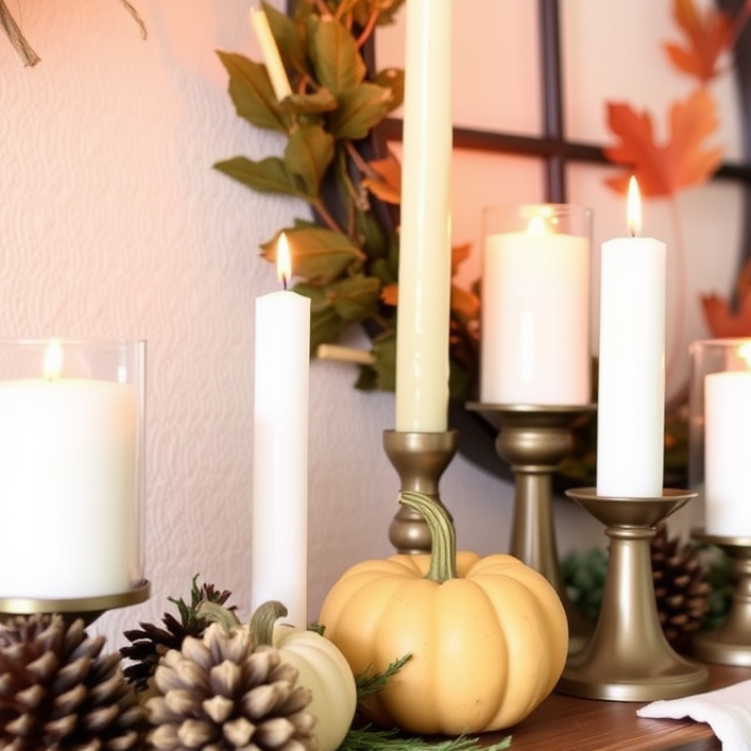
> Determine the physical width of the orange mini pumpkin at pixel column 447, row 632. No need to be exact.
4 inches.
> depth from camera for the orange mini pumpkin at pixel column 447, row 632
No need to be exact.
37 inches.
